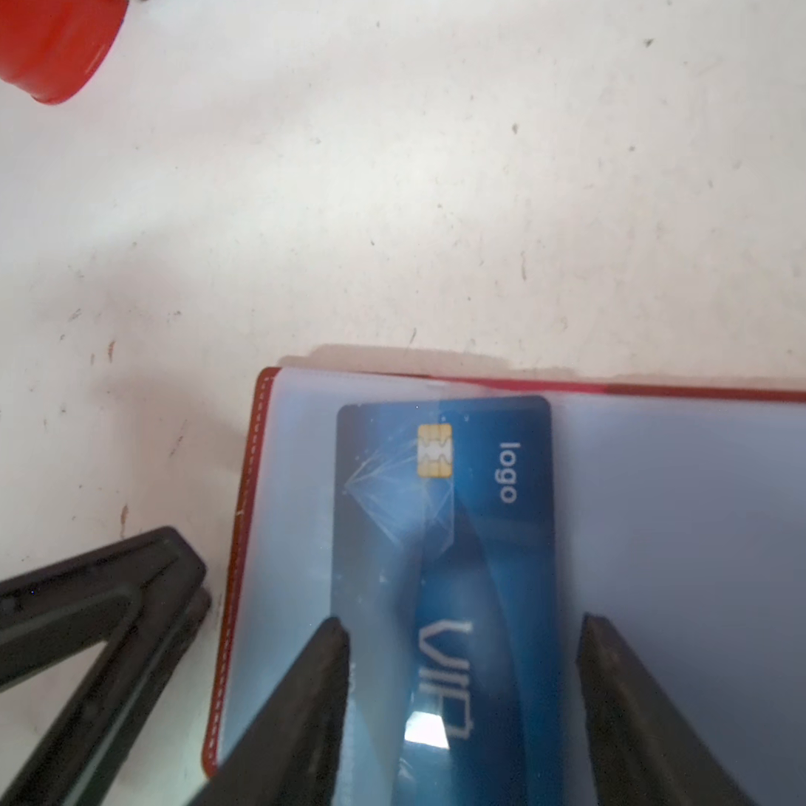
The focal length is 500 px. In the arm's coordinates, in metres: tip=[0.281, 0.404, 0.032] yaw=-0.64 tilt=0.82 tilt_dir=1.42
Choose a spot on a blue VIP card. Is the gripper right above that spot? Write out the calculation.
Blue VIP card: at (445, 517)
Spot straight below the gripper: (478, 638)
Offset right in the picture ≈ -0.007 m
Offset up in the picture ≈ 0.021 m
Picture right, in the arm's axes = (cos(yaw), sin(yaw)) = (cos(-0.64), sin(-0.64)) = (0.802, -0.597)
Picture up, in the arm's axes = (-sin(yaw), cos(yaw)) = (0.597, 0.802)
Move = offset right · picture right + offset up · picture up = -0.007 · (0.802, -0.597) + 0.021 · (0.597, 0.802) = (0.007, 0.021) m
Target = tip + move = (0.281, 0.404) + (0.007, 0.021) = (0.288, 0.425) m
Length of the move = √(0.007² + 0.021²) = 0.022 m
Lined up (within 0.02 m)? 0.022 ≥ 0.02, so no
